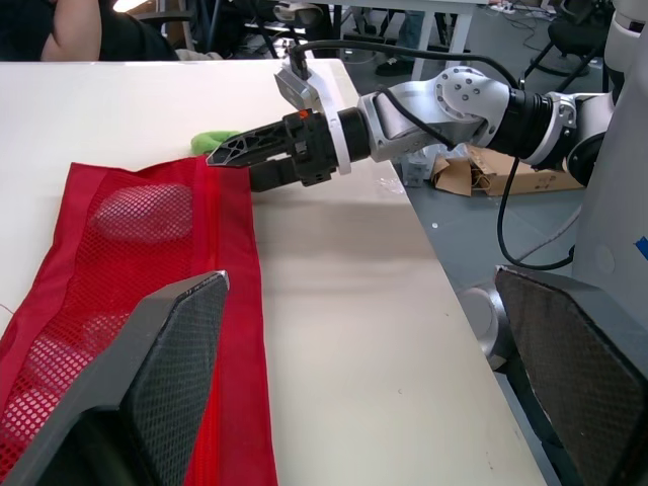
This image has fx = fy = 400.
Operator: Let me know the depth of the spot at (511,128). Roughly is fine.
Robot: 0.34 meters
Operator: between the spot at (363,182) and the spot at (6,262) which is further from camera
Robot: the spot at (363,182)
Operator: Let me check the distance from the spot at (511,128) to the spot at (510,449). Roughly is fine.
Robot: 0.25 meters
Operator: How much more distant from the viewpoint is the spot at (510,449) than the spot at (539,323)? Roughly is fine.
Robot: 0.16 meters
